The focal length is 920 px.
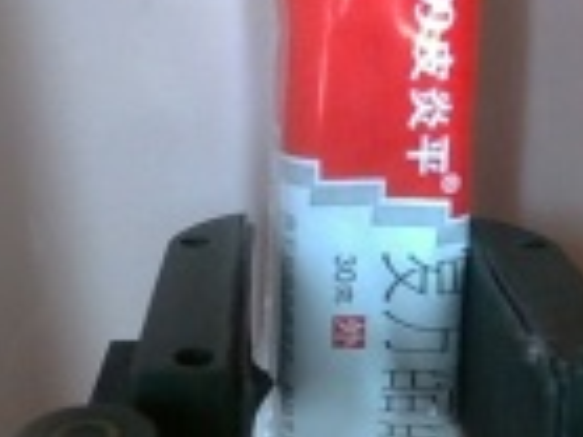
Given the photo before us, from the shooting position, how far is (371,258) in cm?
8.7

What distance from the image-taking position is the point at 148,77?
0.108 meters

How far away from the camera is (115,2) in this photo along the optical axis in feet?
0.347

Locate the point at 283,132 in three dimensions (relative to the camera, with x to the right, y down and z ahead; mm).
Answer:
(-1, -8, 86)

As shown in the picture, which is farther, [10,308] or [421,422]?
[10,308]

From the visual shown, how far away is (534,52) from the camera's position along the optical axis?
0.363 ft

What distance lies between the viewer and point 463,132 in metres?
0.085

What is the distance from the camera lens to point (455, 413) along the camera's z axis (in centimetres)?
9.1

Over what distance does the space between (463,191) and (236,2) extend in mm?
38

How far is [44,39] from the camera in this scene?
0.349 feet

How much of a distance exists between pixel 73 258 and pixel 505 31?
5.9 cm

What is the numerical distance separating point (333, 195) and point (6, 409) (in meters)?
0.058

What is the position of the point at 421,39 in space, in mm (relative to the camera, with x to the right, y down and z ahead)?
(12, -16, 82)

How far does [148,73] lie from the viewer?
0.354 feet

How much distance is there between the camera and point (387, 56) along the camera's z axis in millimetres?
82

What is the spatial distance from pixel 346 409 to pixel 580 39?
54 mm

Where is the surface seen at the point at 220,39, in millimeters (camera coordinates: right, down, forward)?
(-8, -21, 108)

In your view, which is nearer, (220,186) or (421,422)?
(421,422)

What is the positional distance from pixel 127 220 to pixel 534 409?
0.057m
